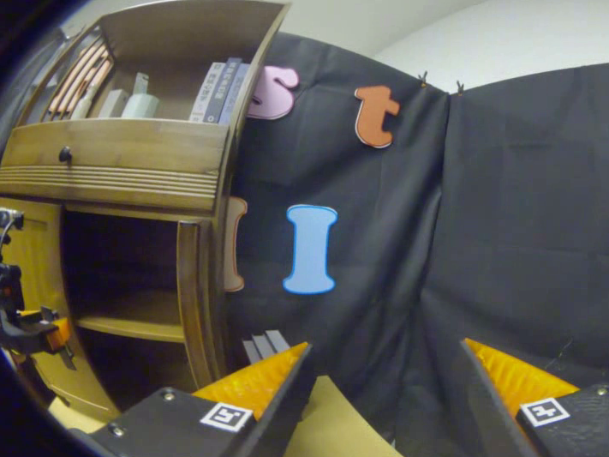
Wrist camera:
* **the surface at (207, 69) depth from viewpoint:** 61.3 centimeters
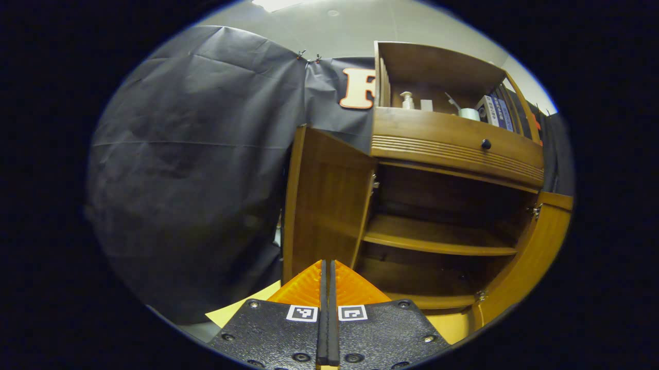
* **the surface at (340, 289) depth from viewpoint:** 8.6 centimeters
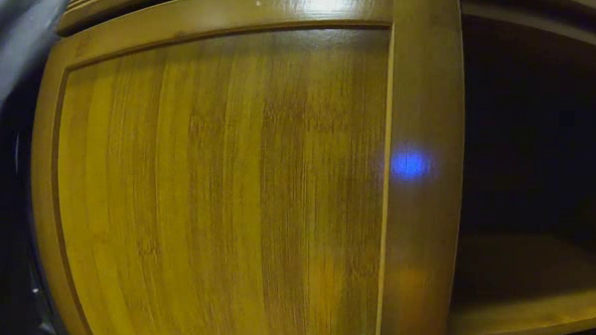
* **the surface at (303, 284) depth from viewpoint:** 14.9 centimeters
